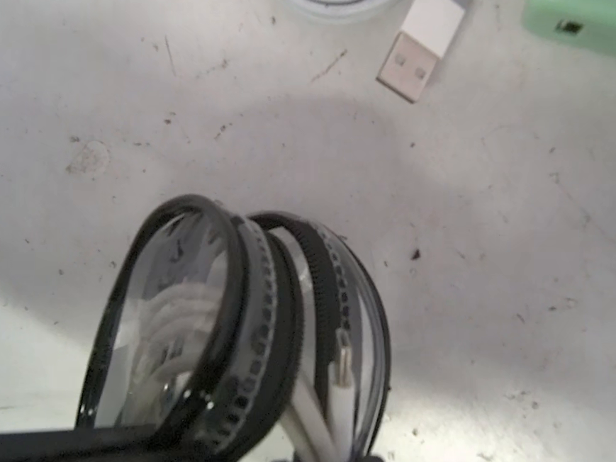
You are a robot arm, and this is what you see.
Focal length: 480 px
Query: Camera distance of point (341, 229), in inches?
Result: The depth is 5.7 in.
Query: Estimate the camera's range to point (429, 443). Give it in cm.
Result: Depth: 14.3 cm.
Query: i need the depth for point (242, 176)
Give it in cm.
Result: Estimated at 15.4 cm.
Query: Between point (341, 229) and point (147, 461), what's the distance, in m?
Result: Around 0.081 m, point to point.
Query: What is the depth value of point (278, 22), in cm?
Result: Maybe 14.5 cm.
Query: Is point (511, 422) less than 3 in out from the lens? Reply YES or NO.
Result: NO
